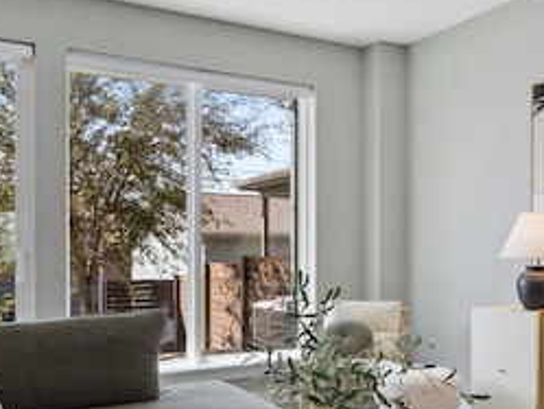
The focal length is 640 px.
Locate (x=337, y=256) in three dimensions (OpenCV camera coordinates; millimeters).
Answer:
(497, 399, 4682)

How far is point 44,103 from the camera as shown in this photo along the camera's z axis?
3.88m

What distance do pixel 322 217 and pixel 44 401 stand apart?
2.43 m

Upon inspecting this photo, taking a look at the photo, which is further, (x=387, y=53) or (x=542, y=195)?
(x=387, y=53)

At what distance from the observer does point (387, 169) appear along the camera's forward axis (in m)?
4.74

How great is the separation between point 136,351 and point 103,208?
4.43 feet

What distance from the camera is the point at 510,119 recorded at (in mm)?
3934

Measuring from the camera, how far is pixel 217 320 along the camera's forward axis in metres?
4.38

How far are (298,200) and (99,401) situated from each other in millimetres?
2316

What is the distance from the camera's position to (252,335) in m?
4.50

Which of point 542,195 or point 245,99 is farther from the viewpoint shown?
point 245,99

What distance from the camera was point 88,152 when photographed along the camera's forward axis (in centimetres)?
409

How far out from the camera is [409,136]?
478 centimetres

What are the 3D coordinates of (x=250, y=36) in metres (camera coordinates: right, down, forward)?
(-0.13, -1.13, 4.50)

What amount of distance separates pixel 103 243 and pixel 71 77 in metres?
1.04

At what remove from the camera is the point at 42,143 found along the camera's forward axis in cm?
386

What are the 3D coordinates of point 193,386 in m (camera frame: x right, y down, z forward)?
(-0.39, 0.91, 3.16)

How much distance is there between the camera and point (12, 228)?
3.80 m

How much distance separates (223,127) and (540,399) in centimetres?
269

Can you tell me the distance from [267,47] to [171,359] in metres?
2.24
